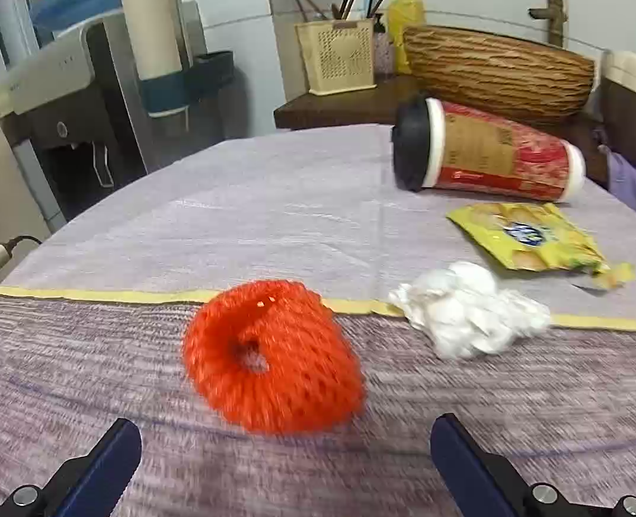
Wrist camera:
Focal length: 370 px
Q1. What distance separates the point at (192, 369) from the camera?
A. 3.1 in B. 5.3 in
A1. B. 5.3 in

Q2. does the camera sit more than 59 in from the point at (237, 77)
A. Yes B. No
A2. B. No

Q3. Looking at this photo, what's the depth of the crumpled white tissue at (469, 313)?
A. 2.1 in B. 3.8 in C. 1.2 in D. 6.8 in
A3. D. 6.8 in

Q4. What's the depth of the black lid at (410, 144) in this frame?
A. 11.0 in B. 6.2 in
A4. A. 11.0 in

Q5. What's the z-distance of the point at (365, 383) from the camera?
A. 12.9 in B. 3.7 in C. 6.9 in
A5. C. 6.9 in

